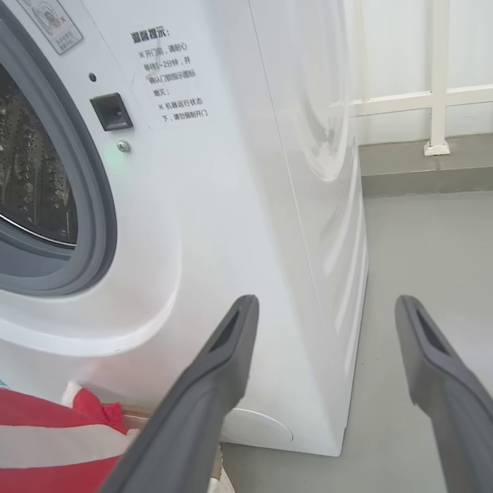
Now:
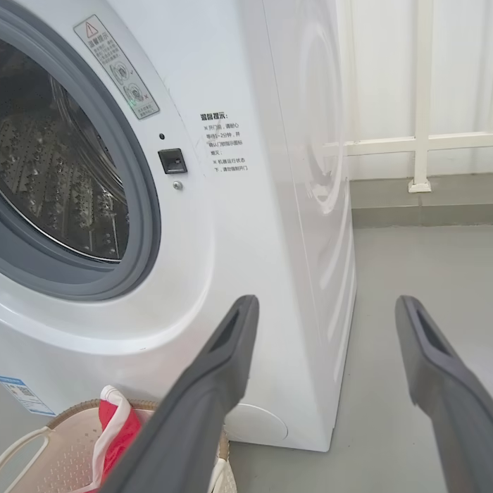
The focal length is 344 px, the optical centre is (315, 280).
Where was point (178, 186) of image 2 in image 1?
[124, 148]
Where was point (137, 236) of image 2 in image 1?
[87, 215]
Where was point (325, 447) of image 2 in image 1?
[335, 451]
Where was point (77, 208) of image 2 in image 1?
[52, 186]
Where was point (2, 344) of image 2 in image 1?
out of view
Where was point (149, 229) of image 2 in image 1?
[100, 206]
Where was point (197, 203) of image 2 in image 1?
[149, 168]
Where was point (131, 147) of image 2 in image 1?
[58, 98]
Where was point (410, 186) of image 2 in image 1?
[427, 149]
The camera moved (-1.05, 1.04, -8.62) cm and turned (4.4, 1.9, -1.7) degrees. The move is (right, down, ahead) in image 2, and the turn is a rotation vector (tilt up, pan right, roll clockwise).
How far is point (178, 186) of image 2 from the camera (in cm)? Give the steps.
Same point in image 1: (124, 148)
Lens distortion: small
Without the rotation = (124, 148) rotated by (-4.4, -1.9, 1.7) degrees = (118, 170)
Shift in x = 118 - 178 = -60 px
Pixels from centre = 118 - 315 = -197 px
Depth = (focal length * move right - pixels from centre * move ahead) / shift = (344 * (-1.05) - (-197) * (-8.62)) / (-60) = (-361.2 - 1698.14) / (-60) = -2059.34 / (-60) = 34.3 cm
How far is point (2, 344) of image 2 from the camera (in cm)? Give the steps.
Same point in image 1: out of view, so can't triangulate
Depth ~ 54.7 cm
